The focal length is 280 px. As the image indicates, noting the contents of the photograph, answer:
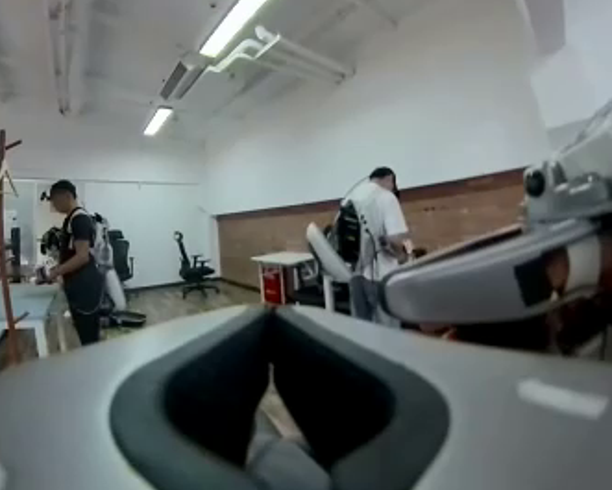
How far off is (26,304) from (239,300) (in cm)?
314.6

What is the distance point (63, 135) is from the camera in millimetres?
3741

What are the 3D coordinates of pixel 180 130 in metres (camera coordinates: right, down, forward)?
(-2.629, -2.320, 5.094)

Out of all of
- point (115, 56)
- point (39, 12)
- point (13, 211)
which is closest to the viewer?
point (39, 12)

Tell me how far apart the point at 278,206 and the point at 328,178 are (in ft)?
3.44

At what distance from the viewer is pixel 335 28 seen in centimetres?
244.6

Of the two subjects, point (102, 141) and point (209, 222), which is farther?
point (209, 222)

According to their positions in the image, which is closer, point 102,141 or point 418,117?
point 418,117

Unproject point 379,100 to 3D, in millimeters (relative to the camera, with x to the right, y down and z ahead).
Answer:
(835, -1493, 2698)

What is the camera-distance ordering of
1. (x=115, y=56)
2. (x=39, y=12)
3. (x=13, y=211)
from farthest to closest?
1. (x=13, y=211)
2. (x=115, y=56)
3. (x=39, y=12)

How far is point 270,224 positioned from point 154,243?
8.332ft

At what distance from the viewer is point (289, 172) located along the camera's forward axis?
385.8cm

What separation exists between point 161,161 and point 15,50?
3352 millimetres

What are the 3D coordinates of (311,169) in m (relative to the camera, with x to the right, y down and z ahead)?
(0.086, -0.977, 3.560)

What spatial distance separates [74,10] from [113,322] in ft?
12.29

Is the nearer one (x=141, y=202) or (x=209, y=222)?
(x=141, y=202)

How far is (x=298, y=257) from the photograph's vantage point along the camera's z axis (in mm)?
3724

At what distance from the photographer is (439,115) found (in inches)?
92.19

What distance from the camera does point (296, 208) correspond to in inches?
155.25

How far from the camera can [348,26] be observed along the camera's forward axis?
7.930ft

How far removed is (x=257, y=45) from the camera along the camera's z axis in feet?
6.62

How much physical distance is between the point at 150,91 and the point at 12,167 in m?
3.01

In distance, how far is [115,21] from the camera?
74.61 inches
